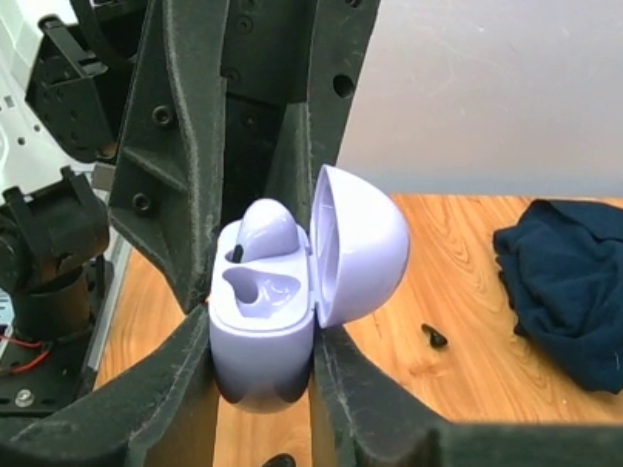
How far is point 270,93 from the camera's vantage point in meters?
0.20

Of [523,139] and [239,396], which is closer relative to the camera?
[239,396]

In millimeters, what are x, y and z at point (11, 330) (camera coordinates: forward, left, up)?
(522, 267, -87)

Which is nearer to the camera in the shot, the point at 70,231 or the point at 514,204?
the point at 70,231

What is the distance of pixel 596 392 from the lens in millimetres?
525

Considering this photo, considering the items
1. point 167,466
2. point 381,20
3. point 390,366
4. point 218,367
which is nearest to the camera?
point 167,466

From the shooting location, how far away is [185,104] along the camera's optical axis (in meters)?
0.16

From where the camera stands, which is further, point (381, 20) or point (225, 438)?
point (381, 20)

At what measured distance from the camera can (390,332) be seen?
57.1 cm

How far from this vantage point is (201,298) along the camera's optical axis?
0.14 meters

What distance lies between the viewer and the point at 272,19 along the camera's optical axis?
0.20 meters

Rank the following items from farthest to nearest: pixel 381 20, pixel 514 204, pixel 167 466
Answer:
pixel 514 204, pixel 381 20, pixel 167 466

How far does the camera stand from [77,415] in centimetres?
7.9

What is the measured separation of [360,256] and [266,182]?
4.39 inches

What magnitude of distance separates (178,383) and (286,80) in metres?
0.14

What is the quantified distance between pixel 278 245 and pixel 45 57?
25.2 centimetres

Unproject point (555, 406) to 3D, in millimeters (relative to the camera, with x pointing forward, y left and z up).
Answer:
(508, -206, -146)

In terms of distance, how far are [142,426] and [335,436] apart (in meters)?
0.02

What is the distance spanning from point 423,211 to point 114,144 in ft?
1.75

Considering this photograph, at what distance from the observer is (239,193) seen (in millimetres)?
213

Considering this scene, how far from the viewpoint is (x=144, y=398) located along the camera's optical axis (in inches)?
3.40

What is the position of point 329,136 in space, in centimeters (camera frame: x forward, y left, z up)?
(18.2, -0.5, 2.9)

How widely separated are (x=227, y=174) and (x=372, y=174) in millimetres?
625
